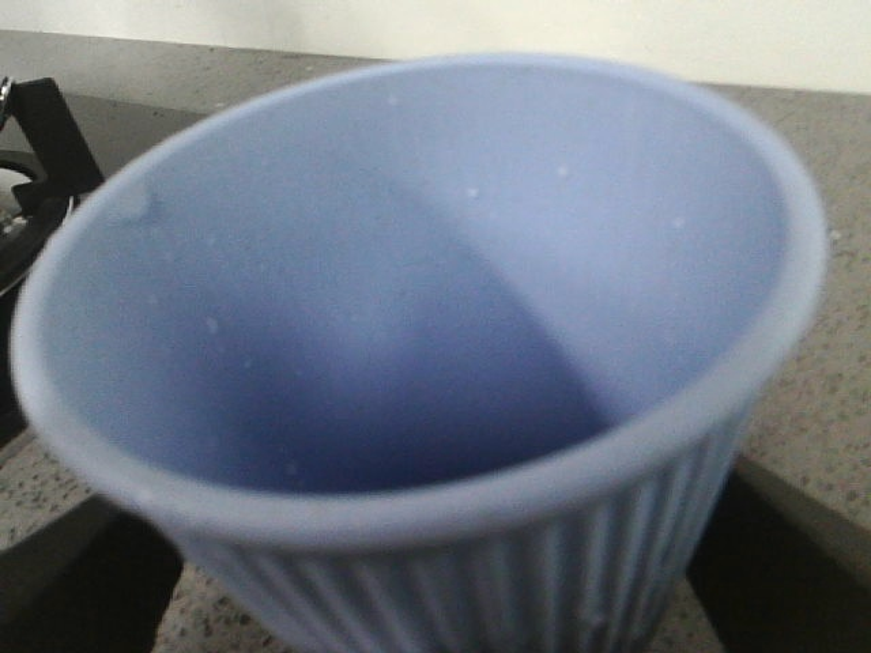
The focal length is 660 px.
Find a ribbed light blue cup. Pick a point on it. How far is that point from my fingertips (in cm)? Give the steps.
Where the fingertips would meet: pixel (444, 493), depth: about 11.7 cm
Ribbed light blue cup: pixel (418, 336), depth: about 12.4 cm
Ahead = object depth - fingertip depth = 12.4 - 11.7 = 0.7 cm
Right of the fingertips: about -0.5 cm
Down from the fingertips: about -2.7 cm
Distance = sqrt(ahead^2 + right^2 + down^2) = sqrt(0.7^2 + (-0.5)^2 + (-2.7)^2) = 2.8 cm
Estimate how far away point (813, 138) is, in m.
0.275
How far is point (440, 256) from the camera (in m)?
0.117
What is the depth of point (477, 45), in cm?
37.9
